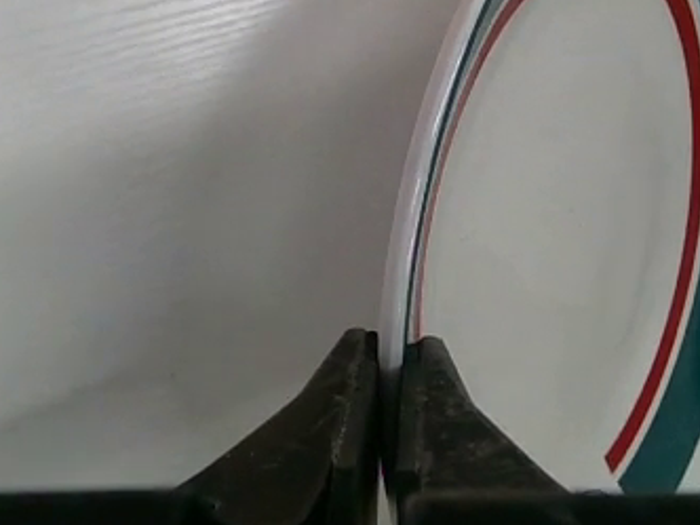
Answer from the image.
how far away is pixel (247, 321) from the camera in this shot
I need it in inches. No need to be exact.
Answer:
Estimated at 8 inches.
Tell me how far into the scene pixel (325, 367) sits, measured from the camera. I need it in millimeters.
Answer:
I'd estimate 125 millimeters.
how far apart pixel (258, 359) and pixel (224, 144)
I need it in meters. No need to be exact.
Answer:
Around 0.05 meters.
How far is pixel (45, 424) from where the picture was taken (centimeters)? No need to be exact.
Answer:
Around 19 centimeters.
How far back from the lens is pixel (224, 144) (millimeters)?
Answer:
About 196 millimeters from the camera.
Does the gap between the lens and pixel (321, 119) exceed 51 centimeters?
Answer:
nope
